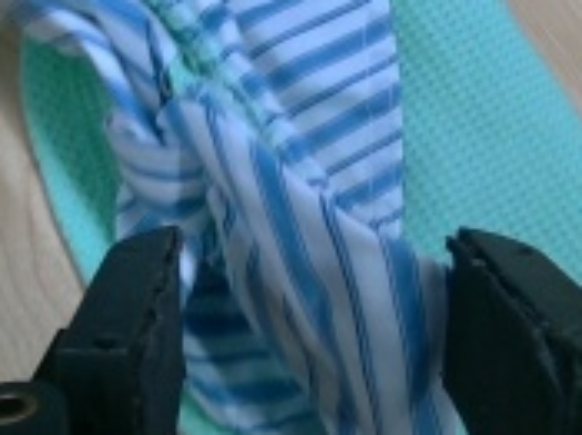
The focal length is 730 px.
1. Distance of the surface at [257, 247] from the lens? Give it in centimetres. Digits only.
9.9
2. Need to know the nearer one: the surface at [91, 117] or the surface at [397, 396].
surface at [397, 396]
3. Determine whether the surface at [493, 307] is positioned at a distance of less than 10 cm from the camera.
yes
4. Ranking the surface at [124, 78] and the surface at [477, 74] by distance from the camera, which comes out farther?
surface at [477, 74]
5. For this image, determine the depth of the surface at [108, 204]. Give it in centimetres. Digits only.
15.8
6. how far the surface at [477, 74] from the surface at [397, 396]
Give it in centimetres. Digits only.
9.7
